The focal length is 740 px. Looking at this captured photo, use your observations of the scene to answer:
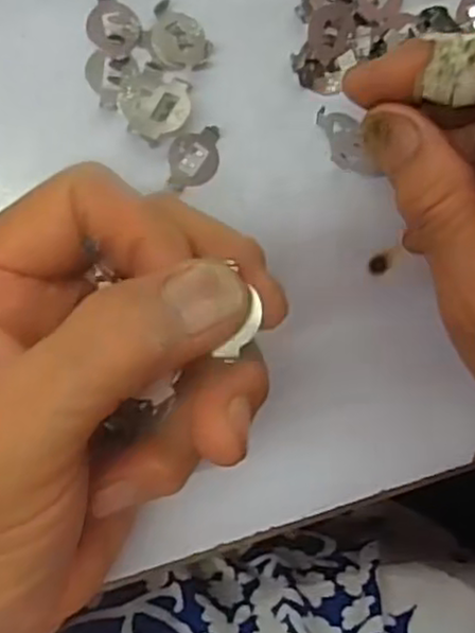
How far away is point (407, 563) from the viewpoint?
289mm

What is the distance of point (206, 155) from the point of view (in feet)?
0.760

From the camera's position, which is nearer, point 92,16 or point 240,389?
point 240,389

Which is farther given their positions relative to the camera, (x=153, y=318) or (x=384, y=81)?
(x=384, y=81)

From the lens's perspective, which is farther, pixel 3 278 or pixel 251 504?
pixel 251 504

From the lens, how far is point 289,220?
238 mm

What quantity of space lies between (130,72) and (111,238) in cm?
7.6

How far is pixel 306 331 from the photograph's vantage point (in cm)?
24.6

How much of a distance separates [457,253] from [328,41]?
8.7 centimetres

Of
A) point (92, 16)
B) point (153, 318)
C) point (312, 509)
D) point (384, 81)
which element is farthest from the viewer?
point (312, 509)

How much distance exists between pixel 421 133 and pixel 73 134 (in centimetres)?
10.5

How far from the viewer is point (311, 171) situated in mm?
238

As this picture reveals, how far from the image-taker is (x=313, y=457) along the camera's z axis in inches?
9.76

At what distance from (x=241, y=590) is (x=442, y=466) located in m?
0.088

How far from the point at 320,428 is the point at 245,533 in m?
0.041

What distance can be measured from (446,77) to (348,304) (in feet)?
0.273

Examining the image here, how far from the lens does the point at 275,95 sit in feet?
0.771

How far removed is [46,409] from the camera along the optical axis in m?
0.148

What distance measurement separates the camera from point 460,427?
25.3 cm

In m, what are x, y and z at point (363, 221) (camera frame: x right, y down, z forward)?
(0.041, -0.031, 0.241)

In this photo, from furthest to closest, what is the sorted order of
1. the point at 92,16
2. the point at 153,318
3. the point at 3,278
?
the point at 92,16, the point at 3,278, the point at 153,318

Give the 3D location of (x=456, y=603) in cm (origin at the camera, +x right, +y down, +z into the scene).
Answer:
(7.9, 10.3, 27.6)

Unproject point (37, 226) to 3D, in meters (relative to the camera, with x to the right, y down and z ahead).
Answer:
(-0.048, -0.022, 0.177)
